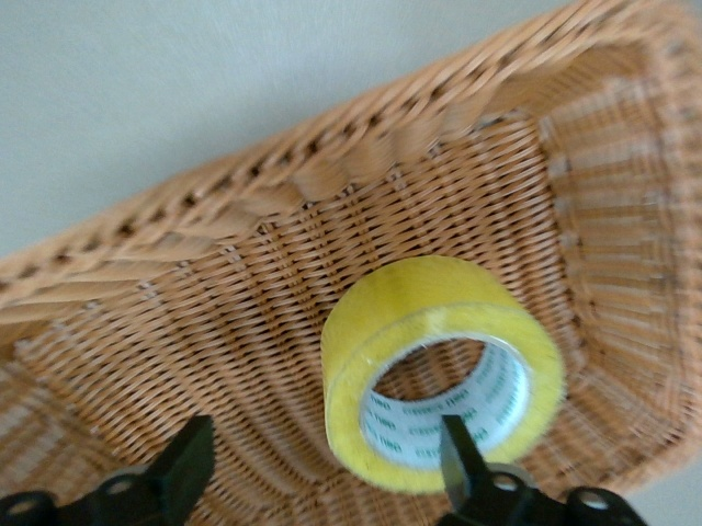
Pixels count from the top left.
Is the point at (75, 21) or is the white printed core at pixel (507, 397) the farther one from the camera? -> white printed core at pixel (507, 397)
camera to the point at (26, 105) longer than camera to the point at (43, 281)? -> Yes
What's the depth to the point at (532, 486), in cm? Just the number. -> 11.1
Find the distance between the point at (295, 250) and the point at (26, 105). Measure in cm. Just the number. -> 12.2
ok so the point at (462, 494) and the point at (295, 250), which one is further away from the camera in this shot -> point at (295, 250)
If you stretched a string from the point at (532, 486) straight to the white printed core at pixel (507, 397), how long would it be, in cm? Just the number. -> 10.8
